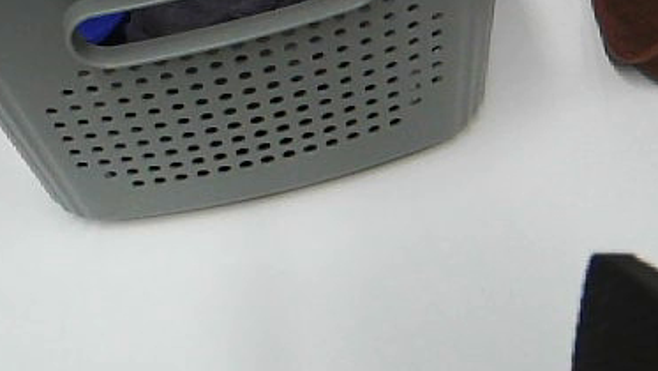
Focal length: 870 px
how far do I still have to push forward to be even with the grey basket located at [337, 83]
Approx. 0.247m.

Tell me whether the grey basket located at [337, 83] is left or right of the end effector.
Right.

